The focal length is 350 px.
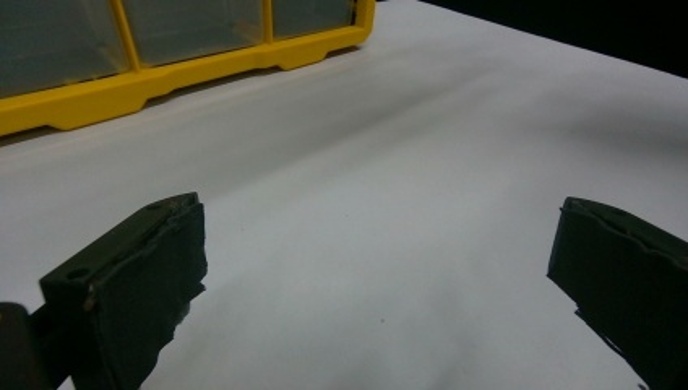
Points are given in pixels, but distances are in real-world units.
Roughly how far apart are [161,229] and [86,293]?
0.067ft

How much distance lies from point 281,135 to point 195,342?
16.0 centimetres

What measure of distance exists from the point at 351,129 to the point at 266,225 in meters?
0.118

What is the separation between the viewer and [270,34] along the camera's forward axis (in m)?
0.327

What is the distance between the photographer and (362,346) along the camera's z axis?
148mm

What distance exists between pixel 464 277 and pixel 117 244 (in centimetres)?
15.7

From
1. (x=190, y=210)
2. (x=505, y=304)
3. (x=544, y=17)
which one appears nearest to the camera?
(x=190, y=210)

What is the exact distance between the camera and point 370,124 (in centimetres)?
28.6

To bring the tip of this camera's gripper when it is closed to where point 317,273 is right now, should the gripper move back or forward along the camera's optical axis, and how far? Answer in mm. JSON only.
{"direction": "forward", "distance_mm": 59}

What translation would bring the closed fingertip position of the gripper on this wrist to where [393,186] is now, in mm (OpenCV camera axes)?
(22, -14, 115)

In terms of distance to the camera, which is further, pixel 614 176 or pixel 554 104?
pixel 554 104

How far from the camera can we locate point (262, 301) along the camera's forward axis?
6.27 inches

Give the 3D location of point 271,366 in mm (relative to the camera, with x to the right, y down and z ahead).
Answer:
(-28, 67, 138)

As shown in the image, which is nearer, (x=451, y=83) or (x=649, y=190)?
(x=649, y=190)

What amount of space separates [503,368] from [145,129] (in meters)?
0.265

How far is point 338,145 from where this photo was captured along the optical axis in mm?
259

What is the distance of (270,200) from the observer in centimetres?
20.9

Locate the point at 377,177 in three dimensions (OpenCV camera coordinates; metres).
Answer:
(0.022, -0.012, 0.234)

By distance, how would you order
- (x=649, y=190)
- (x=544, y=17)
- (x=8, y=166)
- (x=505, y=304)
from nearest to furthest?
(x=505, y=304) < (x=8, y=166) < (x=649, y=190) < (x=544, y=17)

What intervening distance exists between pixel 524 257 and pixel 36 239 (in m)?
0.253

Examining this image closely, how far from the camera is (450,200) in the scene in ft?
0.731

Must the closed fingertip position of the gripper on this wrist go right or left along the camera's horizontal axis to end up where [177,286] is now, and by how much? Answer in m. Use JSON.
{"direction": "left", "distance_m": 0.047}

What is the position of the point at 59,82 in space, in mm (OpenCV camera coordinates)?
(-194, -77, 238)

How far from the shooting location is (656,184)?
0.848ft

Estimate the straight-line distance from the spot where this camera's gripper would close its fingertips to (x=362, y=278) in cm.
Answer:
6.8

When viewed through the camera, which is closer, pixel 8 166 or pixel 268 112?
pixel 8 166

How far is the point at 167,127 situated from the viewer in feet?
0.847
